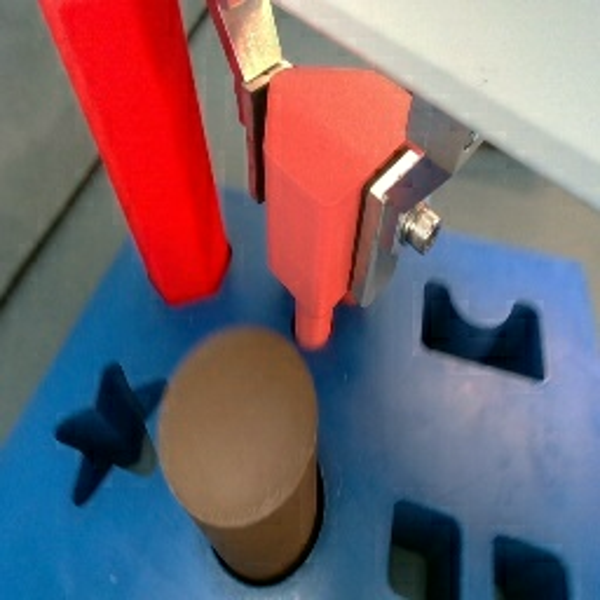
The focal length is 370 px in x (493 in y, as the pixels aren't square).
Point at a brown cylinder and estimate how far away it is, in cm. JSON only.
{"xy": [237, 420], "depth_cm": 9.3}
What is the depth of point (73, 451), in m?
0.14
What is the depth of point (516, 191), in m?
0.28
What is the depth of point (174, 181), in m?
0.14
